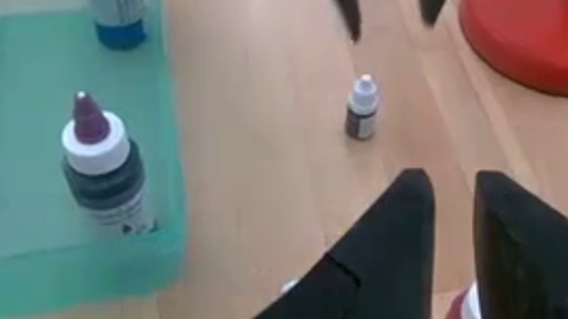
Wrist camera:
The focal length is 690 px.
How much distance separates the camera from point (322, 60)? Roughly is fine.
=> Looks like 49 centimeters.
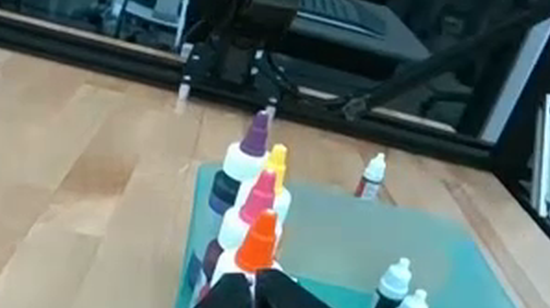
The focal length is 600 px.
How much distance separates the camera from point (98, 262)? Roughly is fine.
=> Looks like 38 centimeters.
